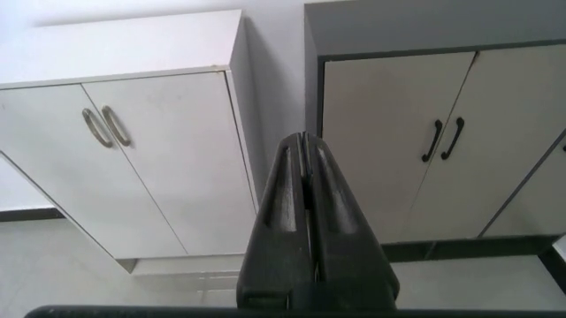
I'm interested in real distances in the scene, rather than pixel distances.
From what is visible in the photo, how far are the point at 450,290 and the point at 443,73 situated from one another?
0.863m

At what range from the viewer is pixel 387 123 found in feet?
2.194

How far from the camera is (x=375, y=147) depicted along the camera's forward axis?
72.4 centimetres

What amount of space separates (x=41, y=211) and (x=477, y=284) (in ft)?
6.041

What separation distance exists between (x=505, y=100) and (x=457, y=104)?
0.114 meters

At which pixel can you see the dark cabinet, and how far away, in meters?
(388,132), 0.691 meters

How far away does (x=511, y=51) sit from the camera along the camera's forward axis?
568mm

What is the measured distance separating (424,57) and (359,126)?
0.635ft

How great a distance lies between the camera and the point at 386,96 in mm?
614

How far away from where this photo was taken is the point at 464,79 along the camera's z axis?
60.6cm

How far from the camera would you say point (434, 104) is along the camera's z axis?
64.1 cm

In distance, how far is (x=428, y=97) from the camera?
62.4cm

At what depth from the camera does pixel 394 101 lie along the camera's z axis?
2.050 ft

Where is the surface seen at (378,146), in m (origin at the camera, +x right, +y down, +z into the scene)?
(0.247, -0.025, 0.724)

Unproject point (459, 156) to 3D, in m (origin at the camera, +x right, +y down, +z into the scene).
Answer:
(0.496, 0.002, 0.794)
